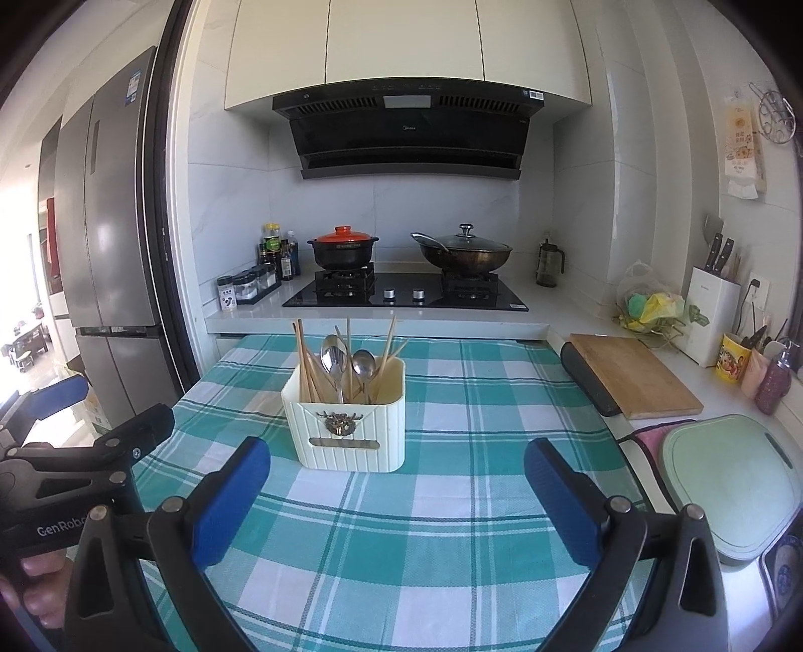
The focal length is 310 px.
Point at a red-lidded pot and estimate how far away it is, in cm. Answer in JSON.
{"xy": [341, 250], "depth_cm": 96.5}
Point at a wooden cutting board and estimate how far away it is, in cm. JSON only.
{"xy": [634, 376], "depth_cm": 47.0}
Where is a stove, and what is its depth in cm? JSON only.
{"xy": [364, 286], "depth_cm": 101.6}
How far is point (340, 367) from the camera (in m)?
0.463
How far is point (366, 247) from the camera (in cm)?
100.3
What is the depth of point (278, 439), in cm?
47.5
